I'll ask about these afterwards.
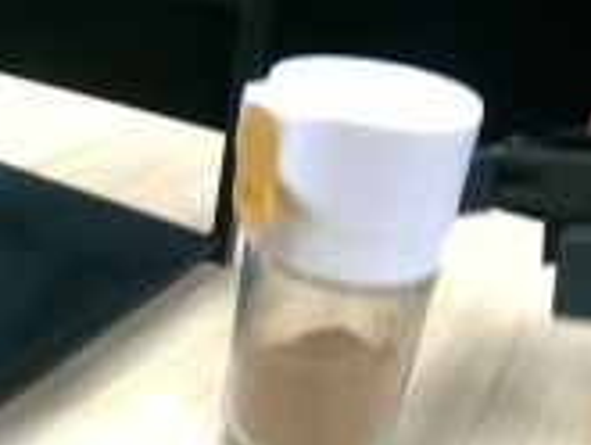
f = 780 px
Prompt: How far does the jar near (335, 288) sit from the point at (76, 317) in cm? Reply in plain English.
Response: The straight-line distance between the point at (76, 317) and the jar near (335, 288) is 13.5 centimetres.

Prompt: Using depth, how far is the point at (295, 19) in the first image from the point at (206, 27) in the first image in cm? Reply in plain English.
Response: In the real scene, the point at (295, 19) in the first image and the point at (206, 27) in the first image are separated by 12.9 centimetres, point to point.

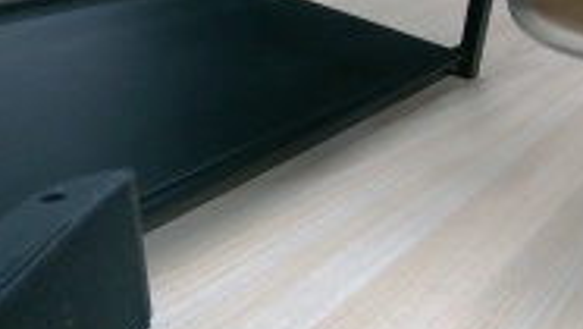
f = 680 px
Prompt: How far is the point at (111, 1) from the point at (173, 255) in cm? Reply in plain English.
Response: distance from the point at (111, 1) to the point at (173, 255) is roughly 22.9 centimetres

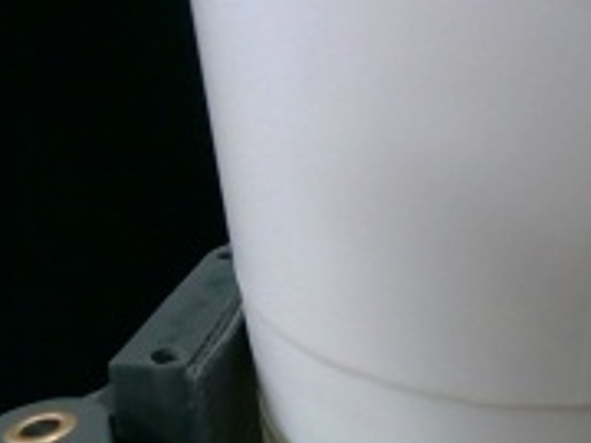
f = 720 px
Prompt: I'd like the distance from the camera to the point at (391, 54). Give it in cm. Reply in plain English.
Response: From the viewpoint of this photo, the point at (391, 54) is 4.9 centimetres away.

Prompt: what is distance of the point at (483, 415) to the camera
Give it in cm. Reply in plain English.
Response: Relative to the camera, the point at (483, 415) sits at a depth of 5.8 centimetres.

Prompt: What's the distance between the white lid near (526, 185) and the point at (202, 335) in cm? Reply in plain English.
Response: In the real scene, the white lid near (526, 185) and the point at (202, 335) are separated by 4.4 centimetres, point to point.

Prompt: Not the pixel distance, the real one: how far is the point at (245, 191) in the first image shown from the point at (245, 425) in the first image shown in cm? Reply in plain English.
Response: The point at (245, 191) in the first image shown and the point at (245, 425) in the first image shown sit about 8.3 centimetres from each other.

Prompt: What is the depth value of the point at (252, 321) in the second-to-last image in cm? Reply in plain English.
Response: Looking through the camera, the point at (252, 321) in the second-to-last image is about 19.7 centimetres away.

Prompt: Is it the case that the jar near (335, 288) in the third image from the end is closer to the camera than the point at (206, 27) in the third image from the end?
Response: Yes

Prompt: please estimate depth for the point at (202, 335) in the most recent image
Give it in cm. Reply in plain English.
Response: The depth of the point at (202, 335) in the most recent image is 8.1 centimetres.

